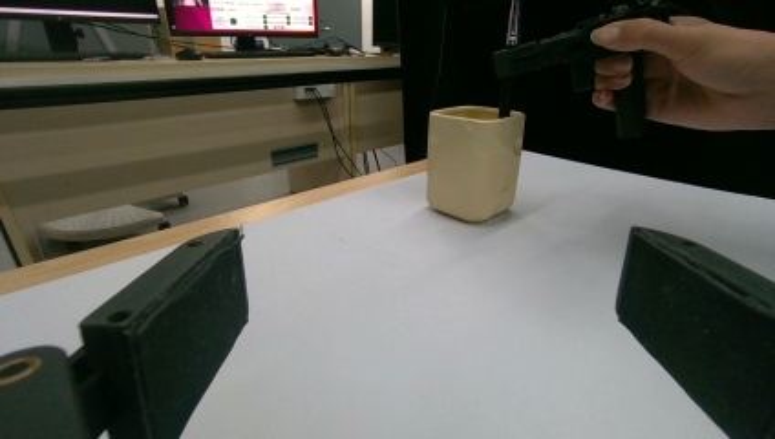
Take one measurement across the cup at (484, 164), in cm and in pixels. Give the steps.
Actual span ~ 9.6 cm
Opposite edges: (427, 159), (518, 168)
Span in pixels = sqrt((518 - 427)**2 + (168 - 159)**2) = 91 px
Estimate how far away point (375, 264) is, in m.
0.35
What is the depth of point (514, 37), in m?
0.38
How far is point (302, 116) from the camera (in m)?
1.56
